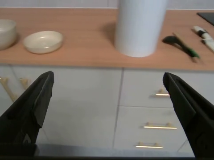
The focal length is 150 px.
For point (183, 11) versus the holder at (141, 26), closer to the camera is the holder at (141, 26).
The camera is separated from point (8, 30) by 43.9 centimeters.
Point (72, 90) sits 56.0 centimeters from the camera.
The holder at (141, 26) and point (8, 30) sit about 40.4 centimeters from each other.
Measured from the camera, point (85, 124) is 76.9 centimeters away.
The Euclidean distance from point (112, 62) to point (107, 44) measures 9.9 centimeters.
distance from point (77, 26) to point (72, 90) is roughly 27.8 centimeters
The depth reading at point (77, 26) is 62.1 centimeters.
